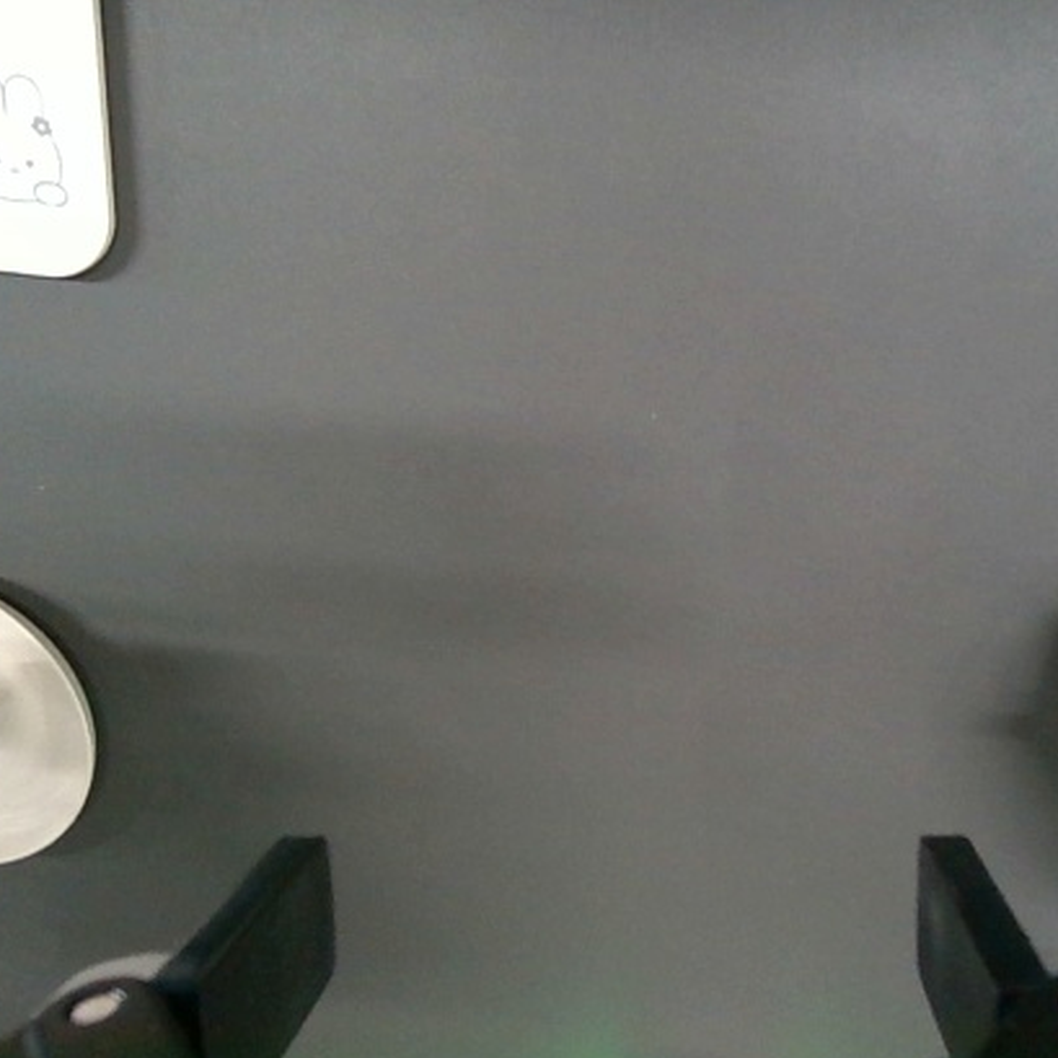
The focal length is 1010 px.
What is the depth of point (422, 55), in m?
0.488
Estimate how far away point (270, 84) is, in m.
0.498
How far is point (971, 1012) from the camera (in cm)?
12.0
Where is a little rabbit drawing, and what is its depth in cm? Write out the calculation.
Pixel: (11, 159)
Edges: (12, 200), (19, 76)
Size in pixels = √((19 − 12)² + (200 − 76)²) = 124 px
Actual size ≈ 6.2 cm
Depth = focal length × actual size / size in pixels = 1010 × 6.2 / 124 = 50.5 cm
